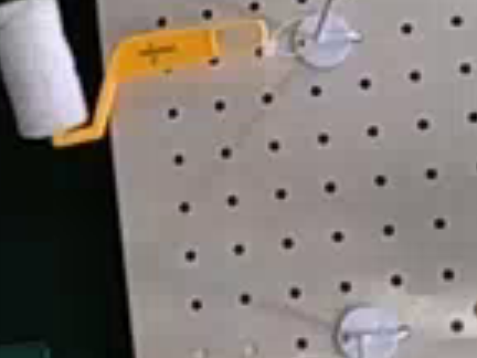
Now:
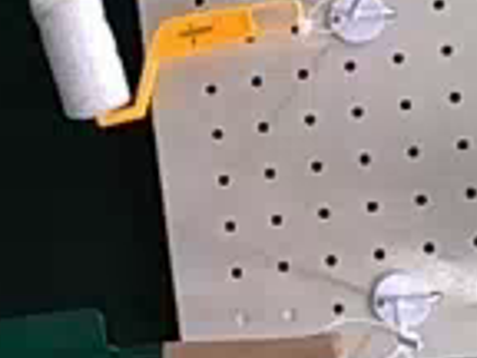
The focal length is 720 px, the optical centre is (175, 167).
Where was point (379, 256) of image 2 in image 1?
[345, 289]
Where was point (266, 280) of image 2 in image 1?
[227, 313]
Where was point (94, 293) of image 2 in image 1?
[48, 325]
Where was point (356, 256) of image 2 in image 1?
[320, 289]
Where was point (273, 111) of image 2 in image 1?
[236, 136]
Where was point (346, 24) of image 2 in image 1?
[311, 48]
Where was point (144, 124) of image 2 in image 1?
[102, 145]
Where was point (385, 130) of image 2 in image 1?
[352, 158]
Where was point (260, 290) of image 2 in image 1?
[220, 323]
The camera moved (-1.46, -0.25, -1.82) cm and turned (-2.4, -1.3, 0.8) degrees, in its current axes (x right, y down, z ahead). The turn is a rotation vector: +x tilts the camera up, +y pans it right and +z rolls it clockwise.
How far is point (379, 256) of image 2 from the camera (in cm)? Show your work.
In image 1: (345, 289)
Lens distortion: small
Corrected for the turn = (345, 289) rotated by (2.4, 1.3, -0.8) degrees = (363, 256)
Parallax in x = 363 − 379 = -16 px
Pixels from centre = 363 − 175 = 188 px
Depth = (focal length × move right − pixels from centre × move ahead) / parallax = (720 × (-1.46) − 188 × (-1.82)) / (-16) = (-1051.2 − (-342.16)) / (-16) = -709.04 / (-16) = 44.3 cm
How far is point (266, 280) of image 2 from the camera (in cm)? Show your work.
In image 1: (227, 313)
Lens distortion: small
Corrected for the turn = (227, 313) rotated by (2.4, 1.3, -0.8) degrees = (245, 281)
Parallax in x = 245 − 266 = -21 px
Pixels from centre = 245 − 175 = 70 px
Depth = (focal length × move right − pixels from centre × move ahead) / parallax = (720 × (-1.46) − 70 × (-1.82)) / (-21) = (-1051.2 − (-127.4)) / (-21) = -923.8 / (-21) = 44.0 cm
